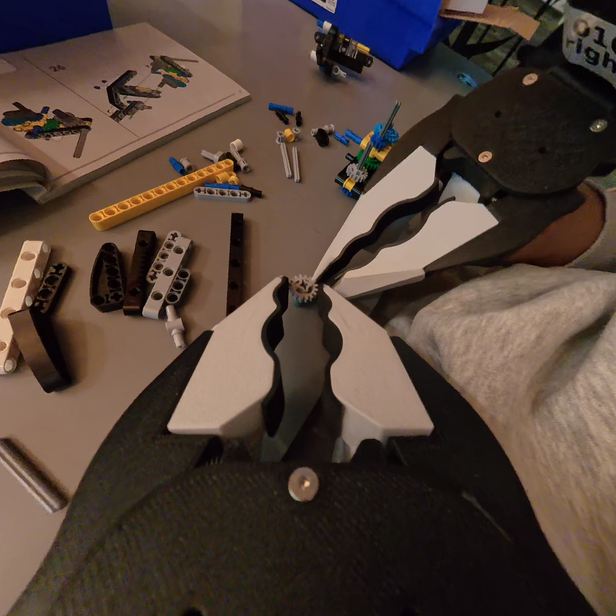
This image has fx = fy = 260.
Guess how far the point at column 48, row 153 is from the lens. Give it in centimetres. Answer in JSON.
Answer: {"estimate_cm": 16.5}
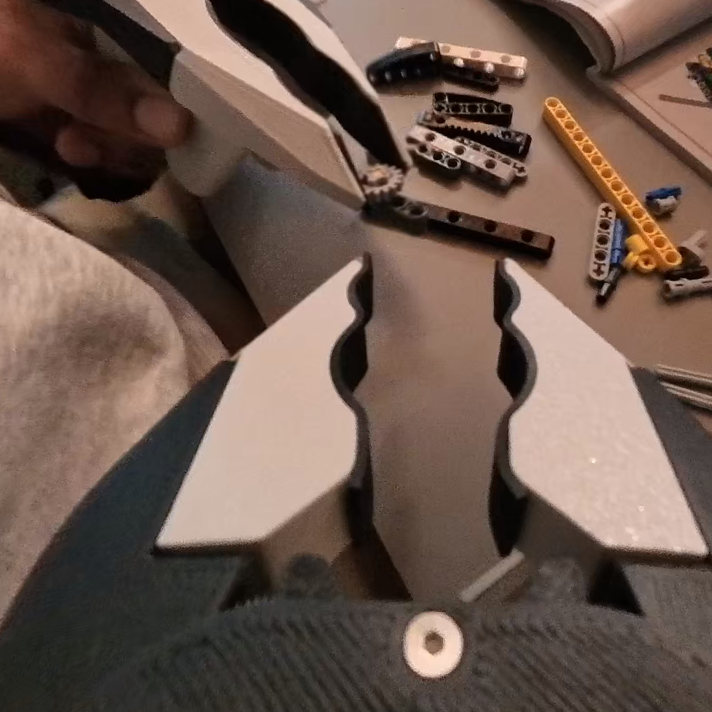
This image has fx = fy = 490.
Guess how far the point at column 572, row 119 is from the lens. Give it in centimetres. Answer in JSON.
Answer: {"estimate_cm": 20.7}
